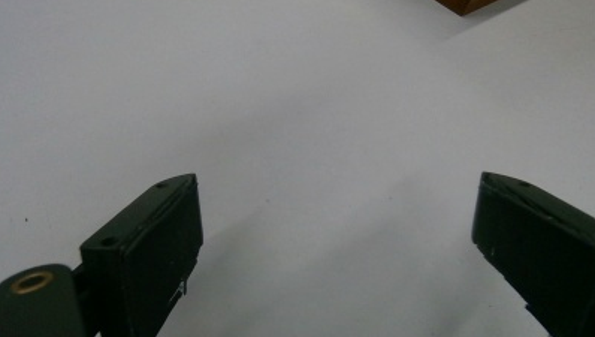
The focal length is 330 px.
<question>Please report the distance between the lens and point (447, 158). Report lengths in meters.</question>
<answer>Roughly 0.14 meters.</answer>
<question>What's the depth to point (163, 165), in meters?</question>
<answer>Roughly 0.14 meters.</answer>
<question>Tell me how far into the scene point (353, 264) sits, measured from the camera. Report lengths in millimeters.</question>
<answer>116 millimeters, roughly.</answer>
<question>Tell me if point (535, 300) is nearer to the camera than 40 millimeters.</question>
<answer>No.</answer>
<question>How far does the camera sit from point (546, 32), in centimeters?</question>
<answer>That's 19 centimeters.</answer>
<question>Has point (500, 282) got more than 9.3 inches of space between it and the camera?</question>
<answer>No.</answer>
